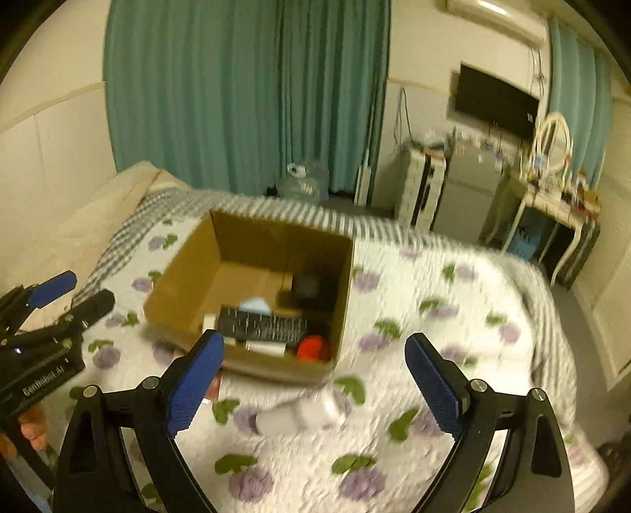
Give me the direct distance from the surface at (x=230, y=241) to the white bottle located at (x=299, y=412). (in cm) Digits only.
27.0
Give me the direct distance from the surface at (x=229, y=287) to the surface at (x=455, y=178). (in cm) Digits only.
161.1
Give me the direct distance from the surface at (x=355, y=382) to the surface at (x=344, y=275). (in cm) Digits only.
14.0
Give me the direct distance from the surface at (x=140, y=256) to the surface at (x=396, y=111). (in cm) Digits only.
195.9
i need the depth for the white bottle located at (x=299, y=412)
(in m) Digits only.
0.222
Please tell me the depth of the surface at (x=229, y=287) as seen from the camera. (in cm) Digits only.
37.6
